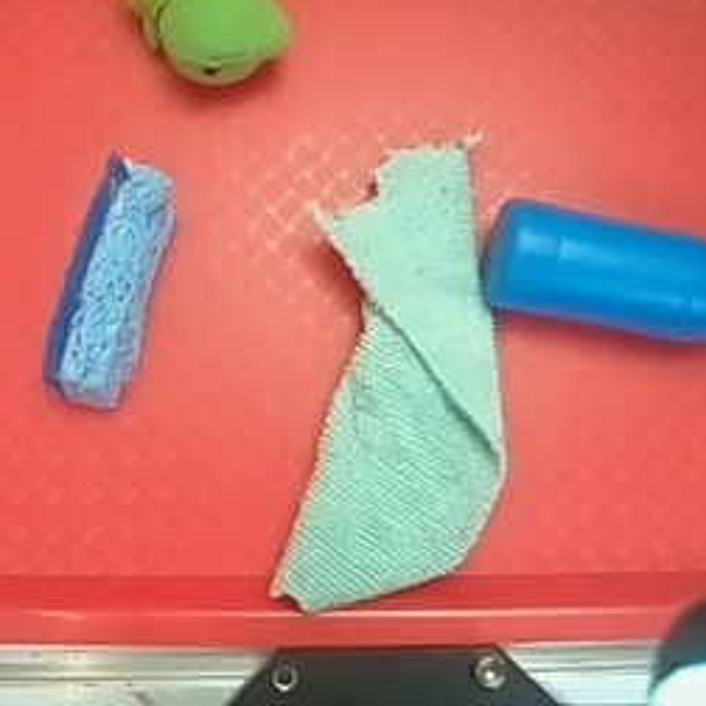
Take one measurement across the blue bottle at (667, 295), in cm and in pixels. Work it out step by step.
Real size ≈ 3.4 cm
Endpoints: (660, 341), (679, 233)
Size in pixels = √((679 - 660)² + (341 - 233)²) = 110 px
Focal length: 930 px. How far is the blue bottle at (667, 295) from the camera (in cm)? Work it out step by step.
Depth = focal length × real size / size in pixels = 930 × 3.4 / 110 = 28.7 cm
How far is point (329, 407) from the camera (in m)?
0.303
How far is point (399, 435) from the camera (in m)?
0.294
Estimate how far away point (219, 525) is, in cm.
30.1
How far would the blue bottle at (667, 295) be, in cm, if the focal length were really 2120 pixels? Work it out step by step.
Depth = focal length × real size / size in pixels = 2120 × 3.4 / 110 = 65.5 cm
